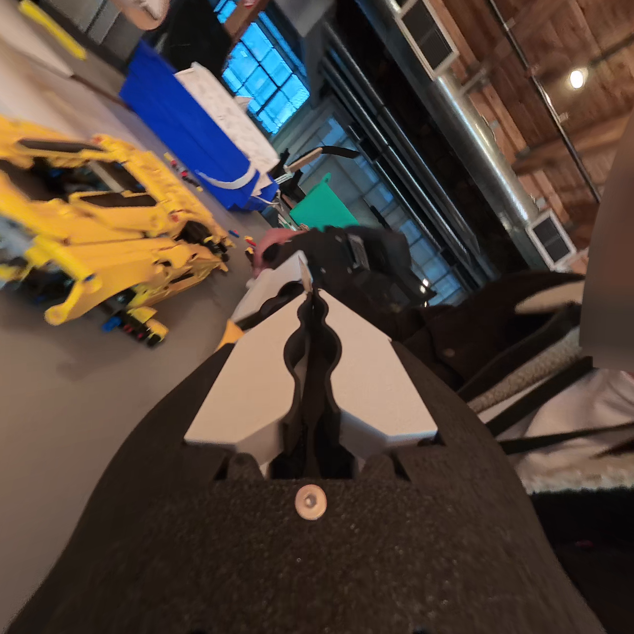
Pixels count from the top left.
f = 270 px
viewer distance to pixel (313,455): 21.1 cm
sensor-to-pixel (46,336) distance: 13.3 cm
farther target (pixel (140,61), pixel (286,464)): Pixel (140,61)
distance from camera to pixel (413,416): 7.0 cm
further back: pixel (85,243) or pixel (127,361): Pixel (127,361)
